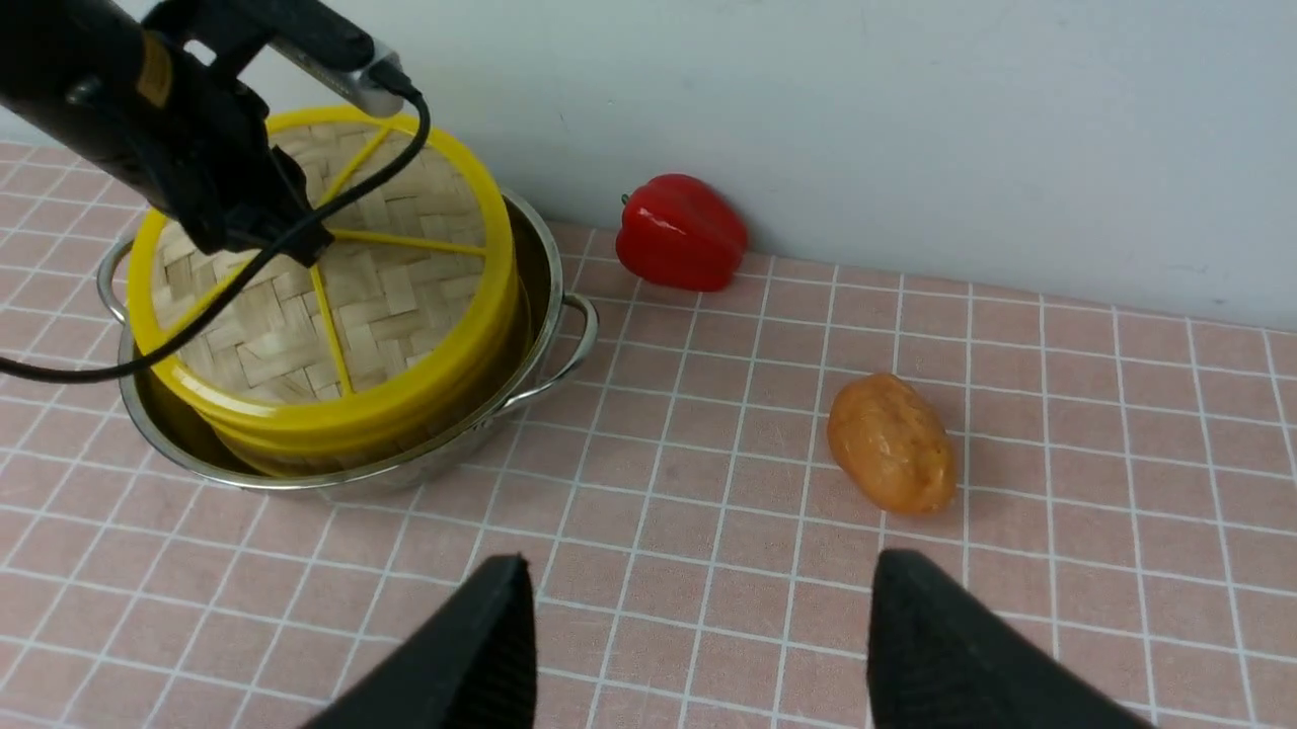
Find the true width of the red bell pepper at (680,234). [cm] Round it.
Something like 9 centimeters.
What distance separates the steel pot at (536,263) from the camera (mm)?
The depth is 622 millimeters.
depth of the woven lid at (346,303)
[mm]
It's about 559 millimeters away.
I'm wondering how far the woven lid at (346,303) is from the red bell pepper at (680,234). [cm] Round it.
About 23 centimeters.
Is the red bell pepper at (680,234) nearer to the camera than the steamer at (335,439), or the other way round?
It's the steamer.
